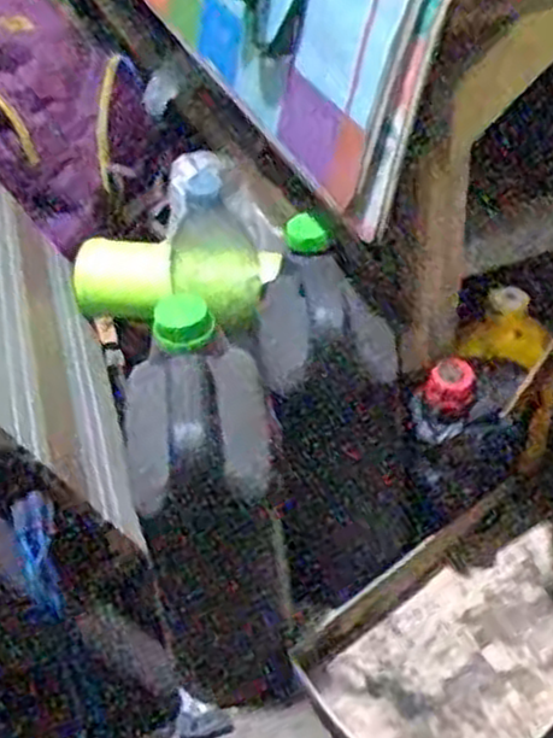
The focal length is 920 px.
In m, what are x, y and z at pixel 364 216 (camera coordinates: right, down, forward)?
(0.070, -0.121, 0.727)

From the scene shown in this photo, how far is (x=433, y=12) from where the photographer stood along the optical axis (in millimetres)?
621

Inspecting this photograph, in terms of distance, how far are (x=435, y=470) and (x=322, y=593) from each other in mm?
152

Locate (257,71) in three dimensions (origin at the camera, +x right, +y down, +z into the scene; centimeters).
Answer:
(-1.7, -26.8, 81.4)

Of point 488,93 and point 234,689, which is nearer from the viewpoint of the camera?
point 488,93

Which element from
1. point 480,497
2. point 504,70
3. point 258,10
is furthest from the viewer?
point 480,497

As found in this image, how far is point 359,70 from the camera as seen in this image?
684 mm

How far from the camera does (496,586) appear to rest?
0.923m

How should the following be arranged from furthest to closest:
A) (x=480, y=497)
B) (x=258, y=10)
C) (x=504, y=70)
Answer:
(x=480, y=497) → (x=258, y=10) → (x=504, y=70)

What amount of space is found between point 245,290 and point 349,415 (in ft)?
0.493

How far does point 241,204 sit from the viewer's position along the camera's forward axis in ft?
3.535

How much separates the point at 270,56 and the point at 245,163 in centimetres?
26.5

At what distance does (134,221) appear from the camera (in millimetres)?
1239

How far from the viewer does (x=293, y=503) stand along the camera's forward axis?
82.7 cm

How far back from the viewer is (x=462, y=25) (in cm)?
63.8

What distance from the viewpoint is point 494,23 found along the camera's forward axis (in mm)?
650

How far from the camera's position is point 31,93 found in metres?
1.141

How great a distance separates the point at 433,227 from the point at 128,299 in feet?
1.241

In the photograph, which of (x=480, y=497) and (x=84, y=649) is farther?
(x=480, y=497)

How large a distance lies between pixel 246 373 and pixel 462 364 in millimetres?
195

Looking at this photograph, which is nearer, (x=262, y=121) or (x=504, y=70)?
(x=504, y=70)

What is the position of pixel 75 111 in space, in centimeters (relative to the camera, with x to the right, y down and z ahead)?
(-25.9, -33.1, 116.2)

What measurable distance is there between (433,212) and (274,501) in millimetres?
284
